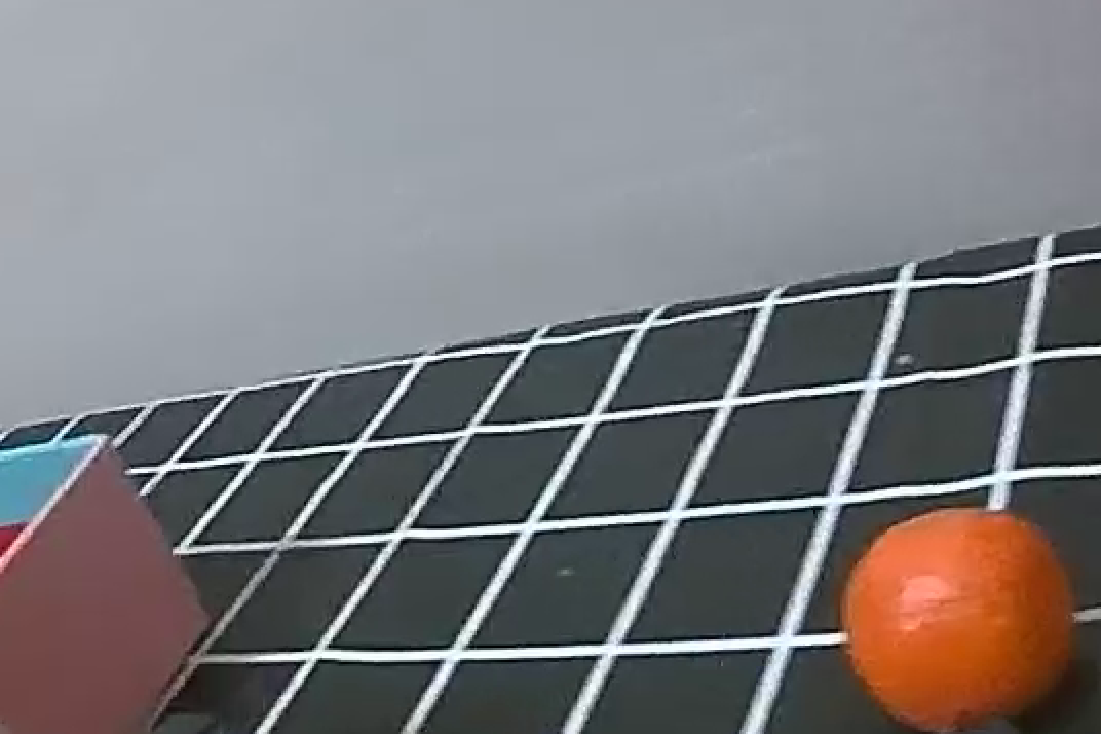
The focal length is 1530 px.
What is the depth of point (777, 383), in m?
0.390
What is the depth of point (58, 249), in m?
0.581
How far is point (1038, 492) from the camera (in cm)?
30.9
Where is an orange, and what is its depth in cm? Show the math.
Pixel: (960, 599)
Opposite edges: (846, 651), (1066, 583)
Apparent span = sqrt((1066 - 846)^2 + (651 - 583)^2) = 230 px
Physical span: about 3.9 cm
Depth = focal length * physical span / apparent span = 1530 * 3.9 / 230 = 25.9 cm
